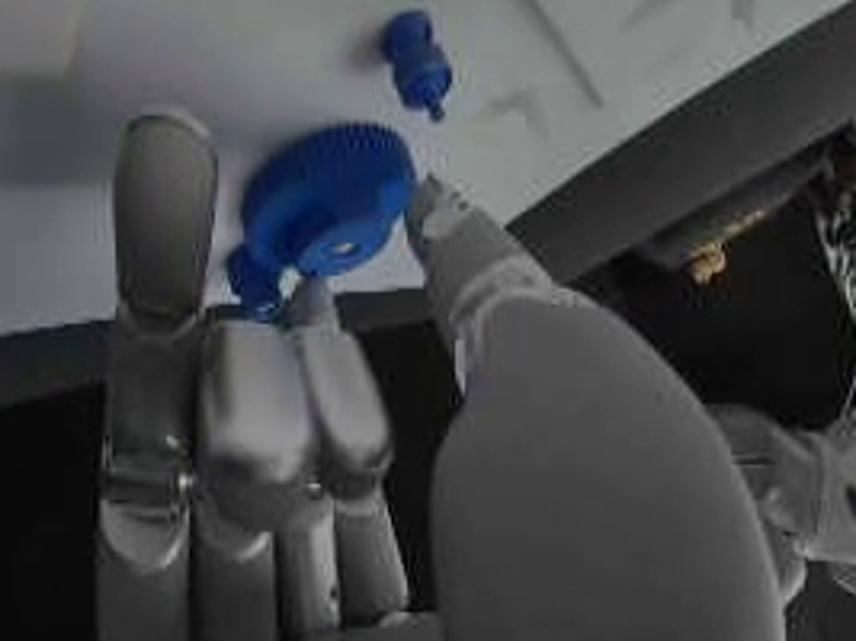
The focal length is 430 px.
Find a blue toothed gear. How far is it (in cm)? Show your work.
Position in the image: (328, 203)
Endpoints: (240, 250), (409, 160)
Span in pixels = √((409 − 240)² + (250 − 160)²) = 191 px
Actual span ≈ 5.9 cm
Distance = focal length × actual span ÷ span in pixels = 430 × 5.9 ÷ 191 = 13.3 cm
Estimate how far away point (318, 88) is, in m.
0.097
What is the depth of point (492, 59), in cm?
11.1
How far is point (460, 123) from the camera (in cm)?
13.7
